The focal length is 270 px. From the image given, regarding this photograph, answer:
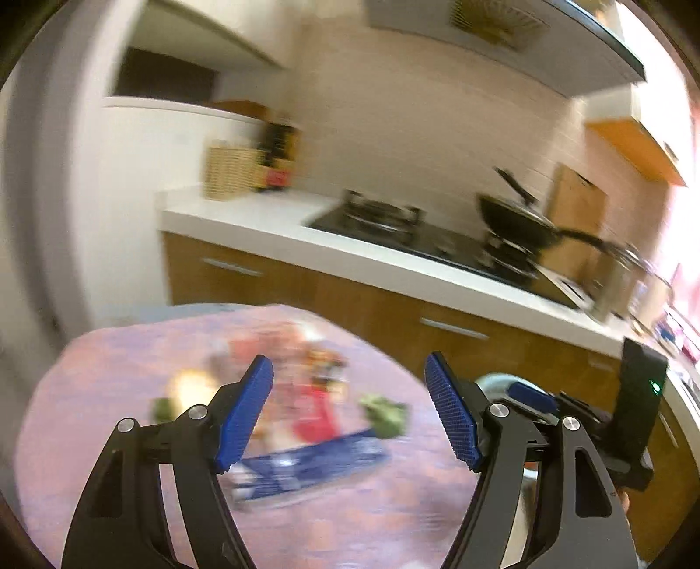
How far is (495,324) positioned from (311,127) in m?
0.926

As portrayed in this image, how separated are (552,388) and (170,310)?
89.3 cm

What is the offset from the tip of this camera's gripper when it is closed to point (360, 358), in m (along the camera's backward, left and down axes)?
(-0.262, -0.015, 0.069)

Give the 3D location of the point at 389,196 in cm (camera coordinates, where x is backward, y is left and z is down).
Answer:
(-97.3, -14.9, -35.3)

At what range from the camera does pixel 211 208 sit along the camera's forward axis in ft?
1.827

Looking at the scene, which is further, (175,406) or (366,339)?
(366,339)

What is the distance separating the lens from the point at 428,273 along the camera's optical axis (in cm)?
46.8

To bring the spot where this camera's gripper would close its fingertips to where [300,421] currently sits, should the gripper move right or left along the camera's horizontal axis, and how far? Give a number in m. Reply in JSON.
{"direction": "left", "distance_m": 0.047}

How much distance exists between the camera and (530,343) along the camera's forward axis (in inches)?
19.50

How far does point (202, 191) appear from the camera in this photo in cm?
62.7

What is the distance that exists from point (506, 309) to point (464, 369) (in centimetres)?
17.7

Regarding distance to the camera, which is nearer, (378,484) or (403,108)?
(378,484)

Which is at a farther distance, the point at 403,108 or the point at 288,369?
the point at 403,108

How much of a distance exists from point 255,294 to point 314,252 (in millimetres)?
178

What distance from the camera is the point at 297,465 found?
183 millimetres

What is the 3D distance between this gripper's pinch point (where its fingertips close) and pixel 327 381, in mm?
193

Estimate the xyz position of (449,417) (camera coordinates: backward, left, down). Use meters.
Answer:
(-0.087, -0.037, 0.048)

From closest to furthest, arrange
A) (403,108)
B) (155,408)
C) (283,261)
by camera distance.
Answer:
(155,408), (283,261), (403,108)

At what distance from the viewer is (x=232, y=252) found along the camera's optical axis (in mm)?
520

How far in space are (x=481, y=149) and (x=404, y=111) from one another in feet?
1.060

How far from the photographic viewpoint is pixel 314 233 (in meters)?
0.523

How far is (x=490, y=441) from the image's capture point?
65 mm

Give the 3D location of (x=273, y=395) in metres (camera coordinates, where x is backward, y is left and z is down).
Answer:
(-0.245, 0.076, 0.105)

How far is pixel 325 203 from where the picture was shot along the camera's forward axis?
0.850 metres

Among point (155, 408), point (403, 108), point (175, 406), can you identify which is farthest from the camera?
point (403, 108)

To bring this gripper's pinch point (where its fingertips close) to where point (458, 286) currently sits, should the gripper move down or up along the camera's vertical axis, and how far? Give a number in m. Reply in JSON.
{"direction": "up", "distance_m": 0.040}

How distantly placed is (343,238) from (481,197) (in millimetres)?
433
